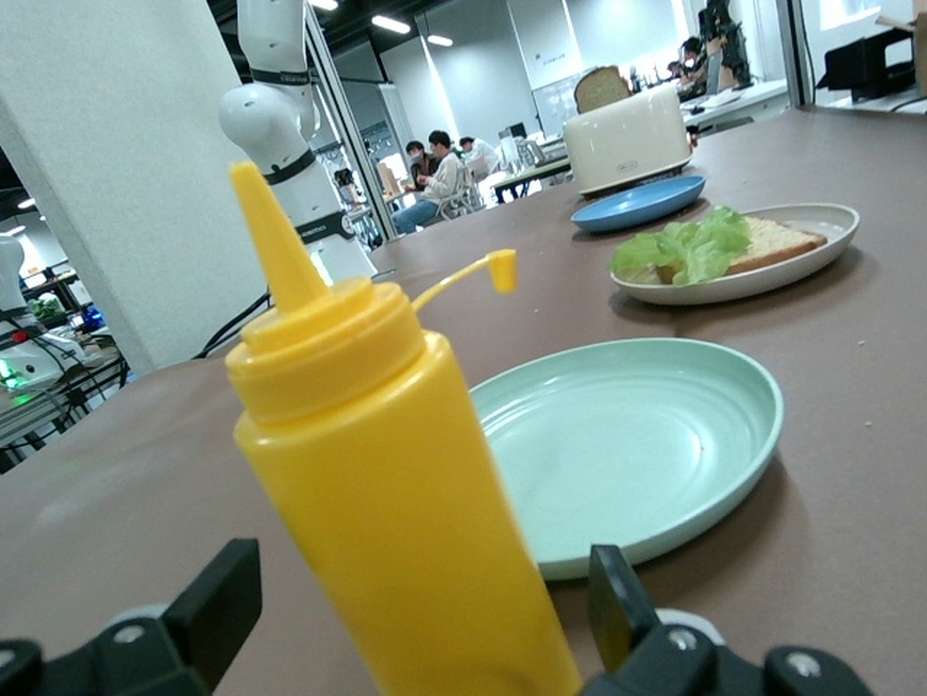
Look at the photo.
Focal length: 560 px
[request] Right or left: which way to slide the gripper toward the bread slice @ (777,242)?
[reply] right
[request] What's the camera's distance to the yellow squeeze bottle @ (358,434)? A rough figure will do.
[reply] 4 in
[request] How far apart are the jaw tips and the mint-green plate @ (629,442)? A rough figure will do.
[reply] 6 in
